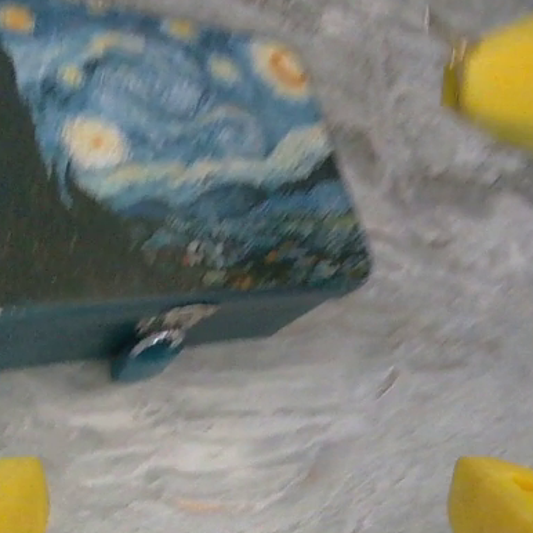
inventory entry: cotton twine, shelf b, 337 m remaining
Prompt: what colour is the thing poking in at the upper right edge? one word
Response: yellow

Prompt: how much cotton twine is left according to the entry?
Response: 337 m

Prompt: to reach the blue-and-yellow swirl-print box located at [123, 159] do the jaws go right? Reply YES or NO.
Response: NO.

Prompt: Quick one: depth of the blue-and-yellow swirl-print box located at [123, 159]? (in m) A rough figure will do.
Response: 0.19 m.

Prompt: Which way is the spot located at [148, 352] from the fingertips, left or right, and how far? (in m) A rough figure will do.
Response: Left 0.04 m.

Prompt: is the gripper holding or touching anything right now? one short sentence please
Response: it doesn't look like the gripper is holding anything.

Prompt: Robot, how far up or down in your own frame do you need to shift to line up with the blue-and-yellow swirl-print box located at [123, 159]? (in m) A rough figure will do.
Response: Up 0.03 m.

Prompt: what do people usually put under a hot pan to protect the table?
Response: a trivet or heat mat

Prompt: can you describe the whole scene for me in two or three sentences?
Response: a dark blue case with a starry night style painting on top sits on a mottled grey surface, partly cut off at the left. yellow gripper parts show at the two bottom corners, and another yellow object pokes in at the upper right. the picture is a bit blurry.

